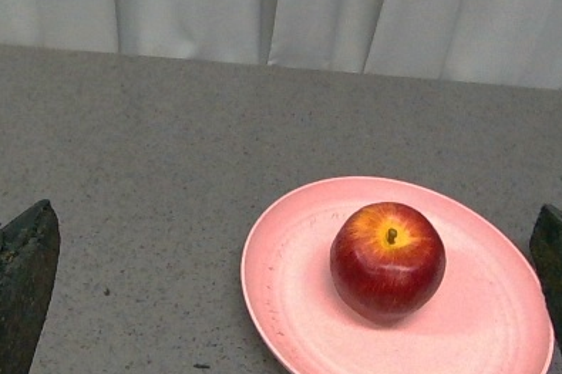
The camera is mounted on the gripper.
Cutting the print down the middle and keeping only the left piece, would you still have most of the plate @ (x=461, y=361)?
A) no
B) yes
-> A) no
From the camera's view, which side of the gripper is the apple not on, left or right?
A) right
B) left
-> B) left
